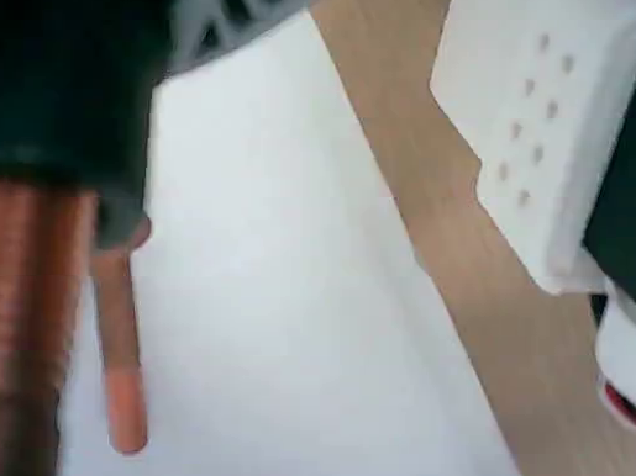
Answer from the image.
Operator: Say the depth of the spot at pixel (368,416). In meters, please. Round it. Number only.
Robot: 0.26
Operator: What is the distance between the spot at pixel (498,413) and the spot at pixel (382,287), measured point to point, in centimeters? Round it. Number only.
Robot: 8
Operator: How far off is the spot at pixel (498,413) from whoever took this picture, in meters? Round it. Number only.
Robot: 0.26
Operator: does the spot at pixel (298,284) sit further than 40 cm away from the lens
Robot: No
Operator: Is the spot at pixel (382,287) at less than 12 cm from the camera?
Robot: No
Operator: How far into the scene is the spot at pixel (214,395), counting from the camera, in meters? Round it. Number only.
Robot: 0.27
